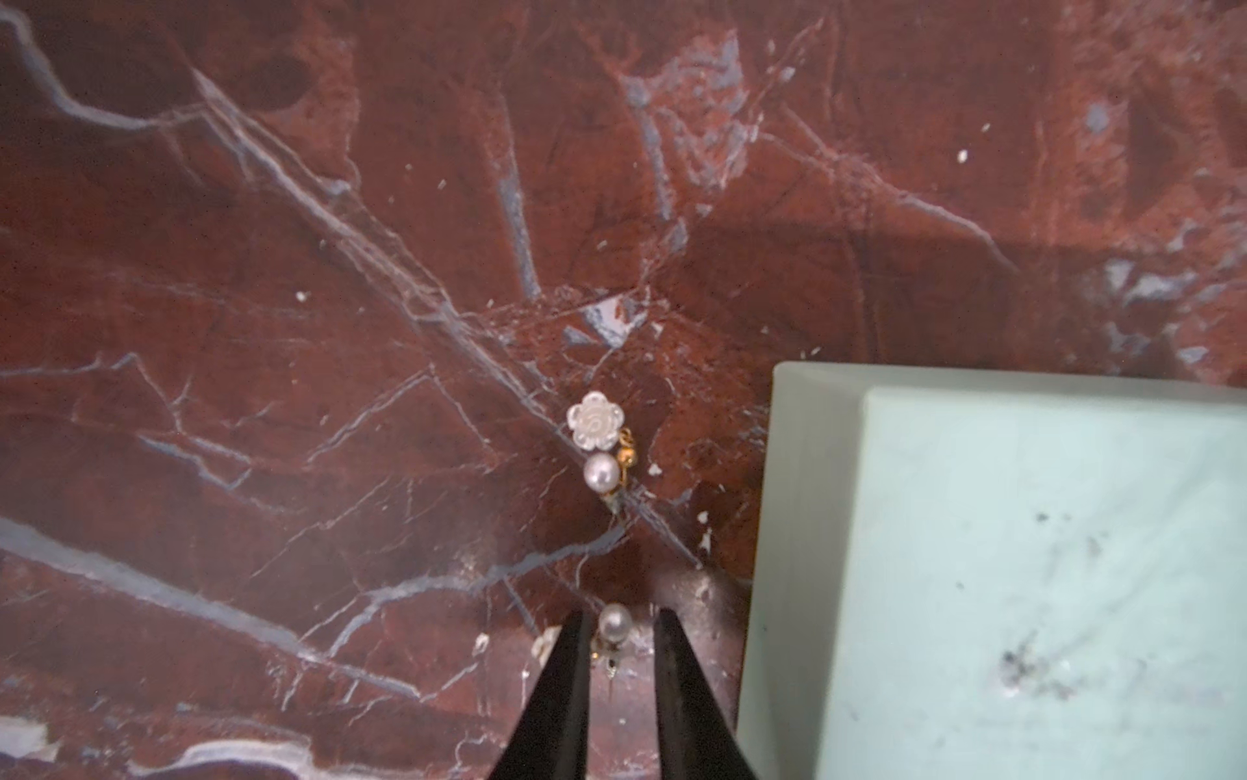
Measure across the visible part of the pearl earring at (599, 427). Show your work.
Physical size ≈ 2.1 cm
Opposite edges: (589, 392), (618, 491)
Size in pixels = √((618 - 589)² + (491 - 392)²) = 103 px
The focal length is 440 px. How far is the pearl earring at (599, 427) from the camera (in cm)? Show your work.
Distance from the camera = focal length × physical size / size in pixels = 440 × 2.1 / 103 = 9.0 cm
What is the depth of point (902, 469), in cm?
6.2
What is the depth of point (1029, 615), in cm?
6.6
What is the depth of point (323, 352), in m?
0.094
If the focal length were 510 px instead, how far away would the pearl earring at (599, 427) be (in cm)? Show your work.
Distance from the camera = focal length × physical size / size in pixels = 510 × 2.1 / 103 = 10.4 cm
